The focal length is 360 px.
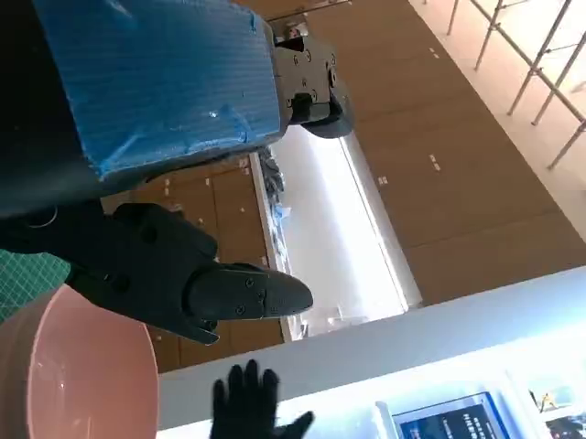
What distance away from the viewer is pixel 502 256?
5.915ft

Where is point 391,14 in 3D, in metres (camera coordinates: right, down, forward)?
(0.837, -1.748, 2.993)

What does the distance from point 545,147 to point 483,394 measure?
7.121 ft

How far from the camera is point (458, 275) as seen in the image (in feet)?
5.88

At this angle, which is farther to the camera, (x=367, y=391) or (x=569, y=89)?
(x=569, y=89)

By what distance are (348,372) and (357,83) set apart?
7.259 feet

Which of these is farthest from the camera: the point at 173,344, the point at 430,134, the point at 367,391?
the point at 430,134

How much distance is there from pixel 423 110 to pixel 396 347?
1878 mm

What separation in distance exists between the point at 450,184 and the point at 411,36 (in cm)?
144.7

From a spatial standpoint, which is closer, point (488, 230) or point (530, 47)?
point (488, 230)

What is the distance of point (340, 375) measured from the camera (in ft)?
3.16

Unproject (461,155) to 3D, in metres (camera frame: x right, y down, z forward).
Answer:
(1.030, -0.405, 2.163)

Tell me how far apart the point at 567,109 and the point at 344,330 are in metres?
2.66

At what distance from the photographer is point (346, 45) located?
2.88 meters

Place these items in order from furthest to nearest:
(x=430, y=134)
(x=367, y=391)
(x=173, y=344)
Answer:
(x=430, y=134)
(x=173, y=344)
(x=367, y=391)

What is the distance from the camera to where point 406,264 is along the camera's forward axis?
6.226ft

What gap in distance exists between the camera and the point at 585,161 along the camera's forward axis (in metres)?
2.37

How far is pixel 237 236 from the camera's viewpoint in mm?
1932

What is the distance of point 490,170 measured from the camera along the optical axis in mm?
2074

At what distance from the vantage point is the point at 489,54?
298.6 cm

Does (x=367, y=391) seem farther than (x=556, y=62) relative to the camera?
No

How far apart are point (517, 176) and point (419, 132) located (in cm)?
62.8

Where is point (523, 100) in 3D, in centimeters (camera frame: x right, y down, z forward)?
(177.0, -93.2, 271.8)
